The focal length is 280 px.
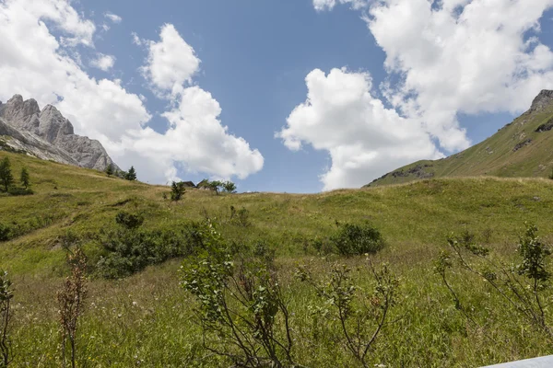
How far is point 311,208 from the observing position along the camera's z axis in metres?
31.1

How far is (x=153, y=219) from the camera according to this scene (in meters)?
24.2

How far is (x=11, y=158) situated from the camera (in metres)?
62.6

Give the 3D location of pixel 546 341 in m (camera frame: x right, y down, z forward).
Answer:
(3.32, 1.95, 3.48)

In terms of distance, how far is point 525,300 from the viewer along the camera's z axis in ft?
14.5

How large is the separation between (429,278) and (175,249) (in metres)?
14.8

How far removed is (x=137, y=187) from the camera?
52.3 meters

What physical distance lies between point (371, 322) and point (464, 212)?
28576 mm

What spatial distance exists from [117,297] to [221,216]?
739 inches

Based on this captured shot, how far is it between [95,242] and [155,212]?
6364 millimetres

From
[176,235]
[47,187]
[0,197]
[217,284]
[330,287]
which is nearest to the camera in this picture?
[217,284]

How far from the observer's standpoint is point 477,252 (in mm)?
5055

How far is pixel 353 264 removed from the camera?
35.0 ft

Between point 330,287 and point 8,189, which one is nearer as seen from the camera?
point 330,287

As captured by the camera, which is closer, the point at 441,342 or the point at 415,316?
the point at 441,342

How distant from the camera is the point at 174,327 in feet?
17.2

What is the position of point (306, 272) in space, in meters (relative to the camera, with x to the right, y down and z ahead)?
(0.36, 1.07, 3.41)

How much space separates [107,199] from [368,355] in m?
42.8

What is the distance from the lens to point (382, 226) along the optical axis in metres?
24.9

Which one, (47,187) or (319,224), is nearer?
(319,224)

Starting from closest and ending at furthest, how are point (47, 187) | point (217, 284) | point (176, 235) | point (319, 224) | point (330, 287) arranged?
point (217, 284) < point (330, 287) < point (176, 235) < point (319, 224) < point (47, 187)

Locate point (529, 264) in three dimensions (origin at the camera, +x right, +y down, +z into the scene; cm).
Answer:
(362, 115, 404)

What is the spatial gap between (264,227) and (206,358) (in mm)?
19935
